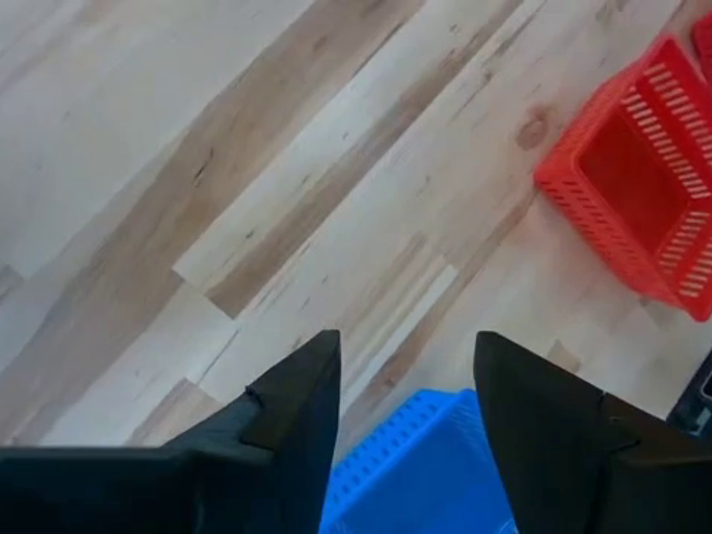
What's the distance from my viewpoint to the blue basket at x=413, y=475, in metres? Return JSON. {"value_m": 0.312}
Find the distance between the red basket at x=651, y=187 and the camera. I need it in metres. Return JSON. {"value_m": 0.358}
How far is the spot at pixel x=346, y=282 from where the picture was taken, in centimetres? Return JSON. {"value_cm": 29.2}
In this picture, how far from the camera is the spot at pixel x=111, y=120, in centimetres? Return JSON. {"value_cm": 24.8}
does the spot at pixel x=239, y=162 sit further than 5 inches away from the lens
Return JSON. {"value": true}
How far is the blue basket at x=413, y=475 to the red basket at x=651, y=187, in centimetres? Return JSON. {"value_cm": 27.7}
